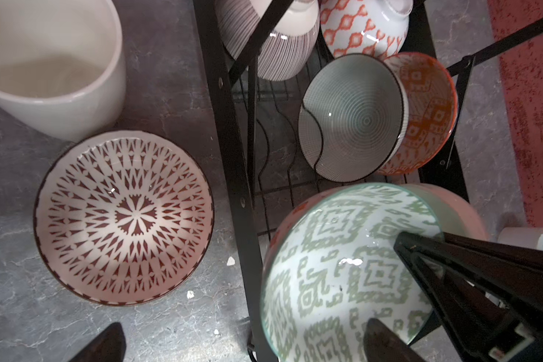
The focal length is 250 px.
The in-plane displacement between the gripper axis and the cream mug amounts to fifteen centimetres left and nine centimetres up.
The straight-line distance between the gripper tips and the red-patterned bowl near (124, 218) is sixteen centimetres.
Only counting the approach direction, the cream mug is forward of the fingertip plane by thirteen centimetres.
